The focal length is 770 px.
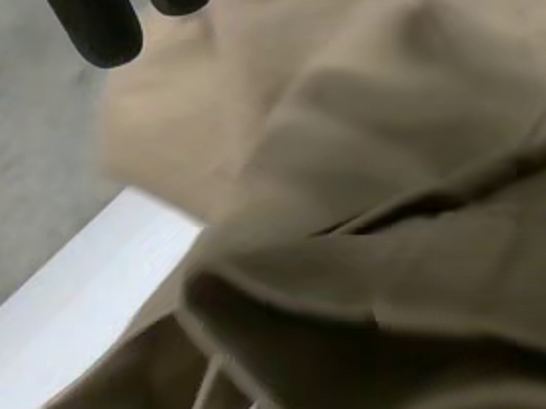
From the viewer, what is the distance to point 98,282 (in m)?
0.555

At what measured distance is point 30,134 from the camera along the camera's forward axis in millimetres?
744

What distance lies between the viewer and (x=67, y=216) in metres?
0.754

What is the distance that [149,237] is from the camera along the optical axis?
566mm
